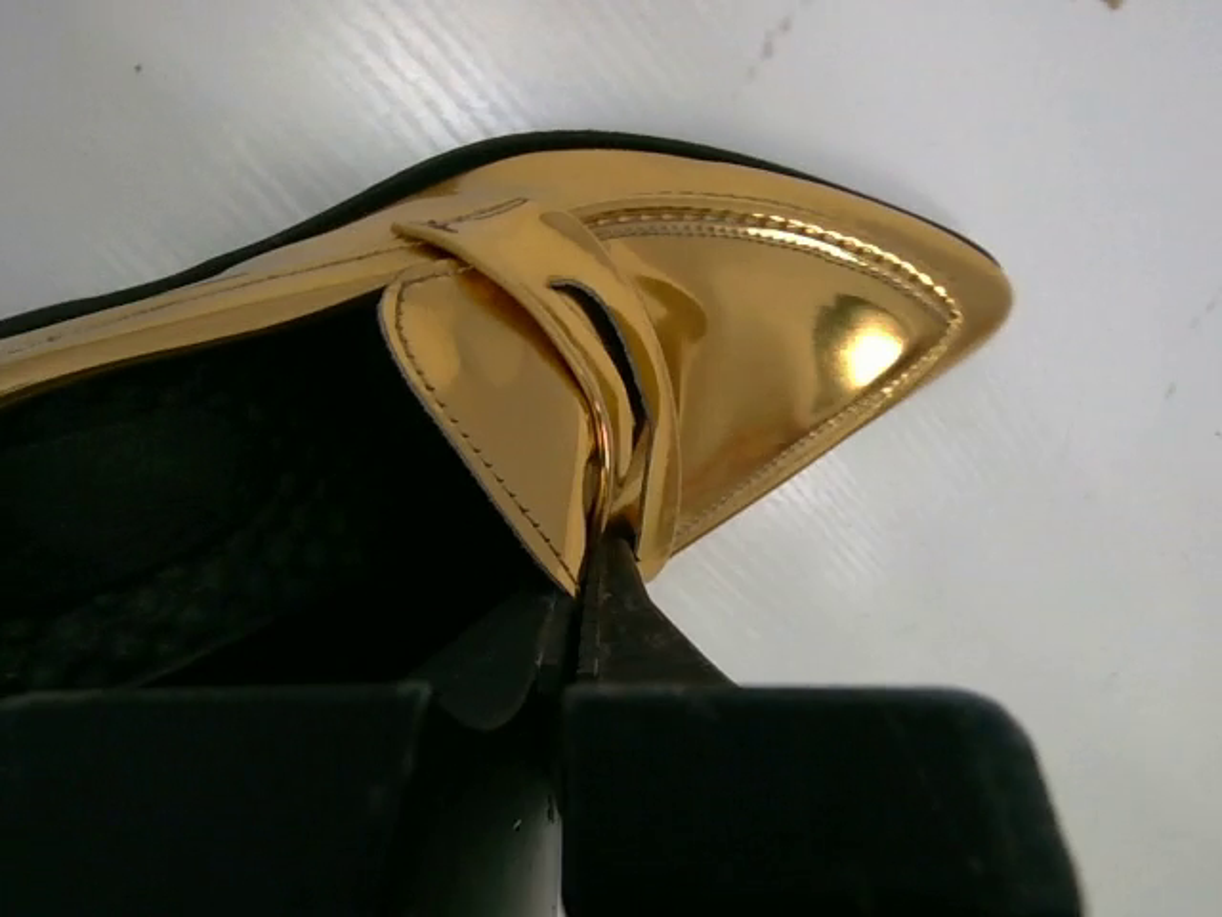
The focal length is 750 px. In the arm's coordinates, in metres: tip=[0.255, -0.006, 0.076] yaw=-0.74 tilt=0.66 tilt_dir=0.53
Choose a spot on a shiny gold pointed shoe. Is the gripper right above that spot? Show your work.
Shiny gold pointed shoe: at (638, 325)
Where the gripper would land: (543, 468)
Error right in the picture ≈ 0.013 m
Error up in the picture ≈ 0.043 m
Picture right, in the arm's axes = (cos(yaw), sin(yaw)) = (cos(-0.74), sin(-0.74)) = (0.738, -0.674)
Picture up, in the arm's axes = (-sin(yaw), cos(yaw)) = (0.674, 0.738)
Move = error right × picture right + error up × picture up = 0.013 × (0.738, -0.674) + 0.043 × (0.674, 0.738) = (0.039, 0.023) m
New position = tip + move = (0.255, -0.006) + (0.039, 0.023) = (0.294, 0.017) m
Length of the move = √(0.039² + 0.023²) = 0.045 m
Lined up (within 0.02 m)? 0.045 ≥ 0.02, so no
